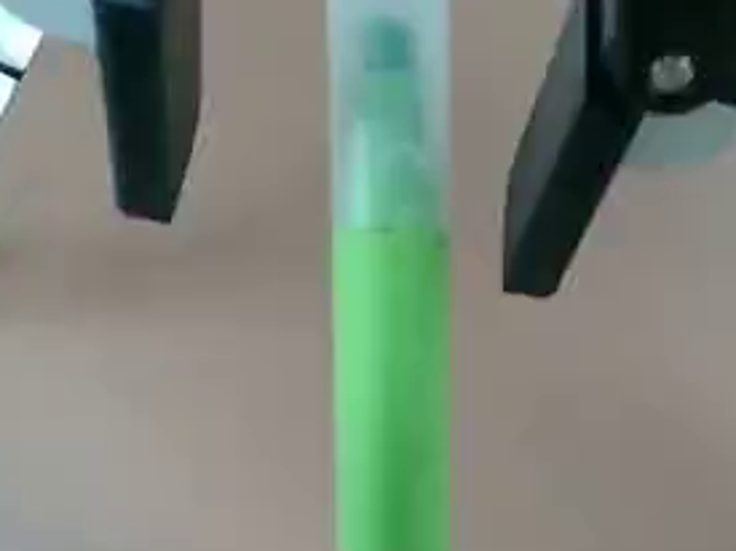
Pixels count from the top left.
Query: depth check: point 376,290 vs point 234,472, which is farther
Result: point 234,472
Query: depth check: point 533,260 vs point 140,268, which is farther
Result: point 140,268
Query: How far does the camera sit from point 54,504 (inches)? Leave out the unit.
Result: 22.7
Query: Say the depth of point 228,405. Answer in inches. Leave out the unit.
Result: 22.3
